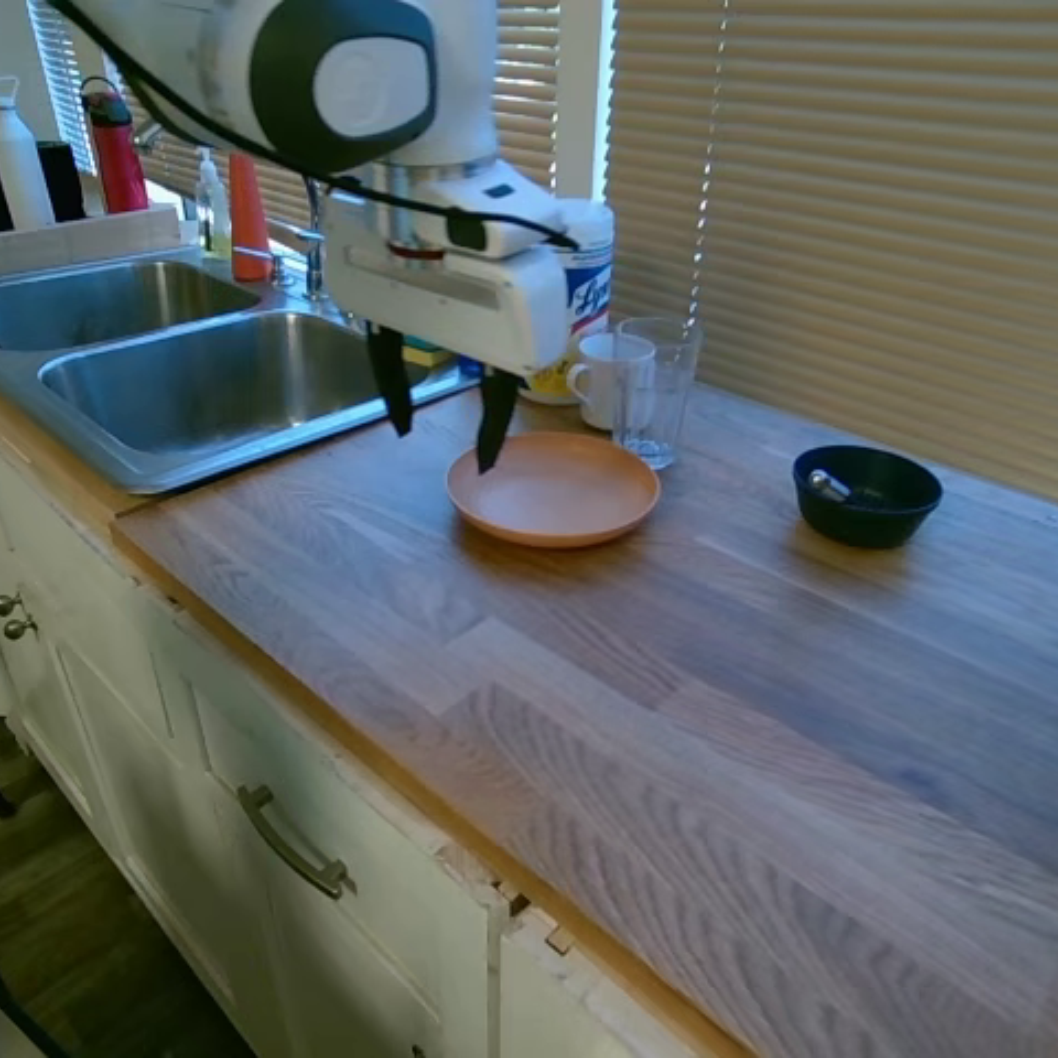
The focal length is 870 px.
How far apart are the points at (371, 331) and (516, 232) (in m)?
0.17
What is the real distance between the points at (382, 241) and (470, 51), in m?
0.14
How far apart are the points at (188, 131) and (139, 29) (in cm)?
5.3
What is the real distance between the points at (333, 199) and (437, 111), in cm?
16.5
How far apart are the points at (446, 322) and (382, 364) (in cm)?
9.3
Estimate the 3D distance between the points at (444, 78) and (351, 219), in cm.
13.8
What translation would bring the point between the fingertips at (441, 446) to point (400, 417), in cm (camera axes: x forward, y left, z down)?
1.1, 3.4, -2.4
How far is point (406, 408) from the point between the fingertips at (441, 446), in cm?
4.4
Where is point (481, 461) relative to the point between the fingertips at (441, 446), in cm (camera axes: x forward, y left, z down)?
-3.7, -3.1, 1.5
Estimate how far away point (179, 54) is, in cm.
44.8
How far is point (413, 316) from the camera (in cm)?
59.4
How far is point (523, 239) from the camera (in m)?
0.51
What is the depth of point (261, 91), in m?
0.41
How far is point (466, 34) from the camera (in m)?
0.47
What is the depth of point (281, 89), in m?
0.41
